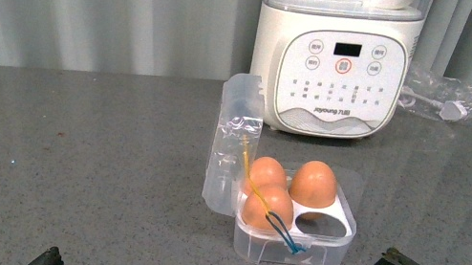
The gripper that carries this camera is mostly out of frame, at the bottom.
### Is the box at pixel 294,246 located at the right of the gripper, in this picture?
Yes.

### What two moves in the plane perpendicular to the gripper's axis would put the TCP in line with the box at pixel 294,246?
It's 8.0 cm right and 12.9 cm down.

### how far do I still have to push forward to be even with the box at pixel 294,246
It's 16.2 cm.

